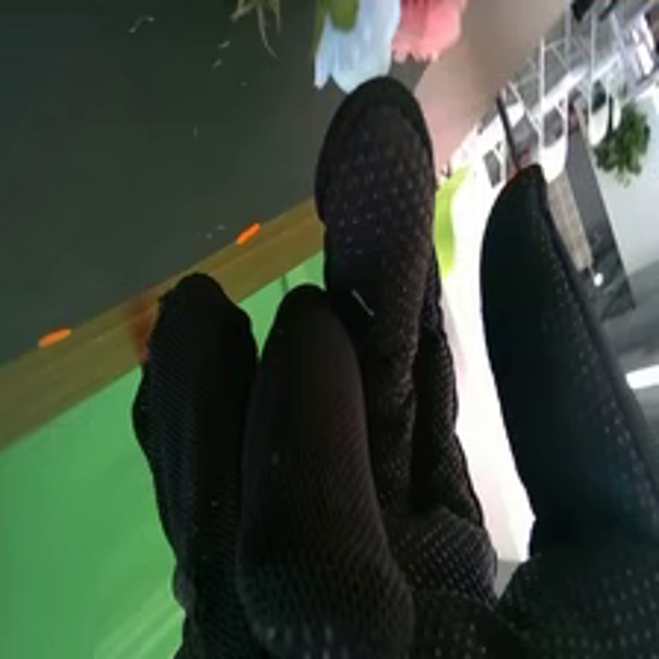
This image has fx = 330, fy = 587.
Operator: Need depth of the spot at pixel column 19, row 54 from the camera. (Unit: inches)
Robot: Approximately 4.4 in.
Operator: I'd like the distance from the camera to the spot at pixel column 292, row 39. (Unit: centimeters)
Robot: The spot at pixel column 292, row 39 sits about 18.0 cm away.
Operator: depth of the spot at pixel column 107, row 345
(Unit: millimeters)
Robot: It's roughly 284 mm from the lens.
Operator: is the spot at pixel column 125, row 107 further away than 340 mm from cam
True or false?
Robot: false
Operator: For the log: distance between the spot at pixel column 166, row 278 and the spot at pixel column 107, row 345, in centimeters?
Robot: ~7.1 cm
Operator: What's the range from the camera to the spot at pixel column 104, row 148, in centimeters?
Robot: The spot at pixel column 104, row 148 sits about 15.5 cm away.
